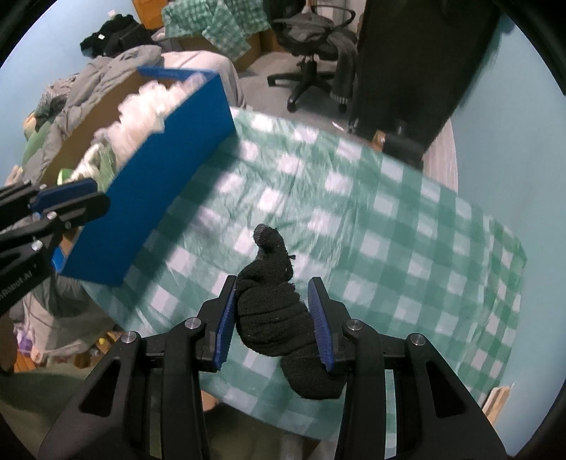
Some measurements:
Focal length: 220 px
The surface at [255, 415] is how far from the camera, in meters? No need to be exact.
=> About 0.18m.
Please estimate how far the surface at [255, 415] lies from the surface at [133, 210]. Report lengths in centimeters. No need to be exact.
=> About 28cm.
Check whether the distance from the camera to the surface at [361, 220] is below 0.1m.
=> No.
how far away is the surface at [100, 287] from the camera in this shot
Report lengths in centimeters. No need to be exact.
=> About 24cm.
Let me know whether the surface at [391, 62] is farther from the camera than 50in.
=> No.
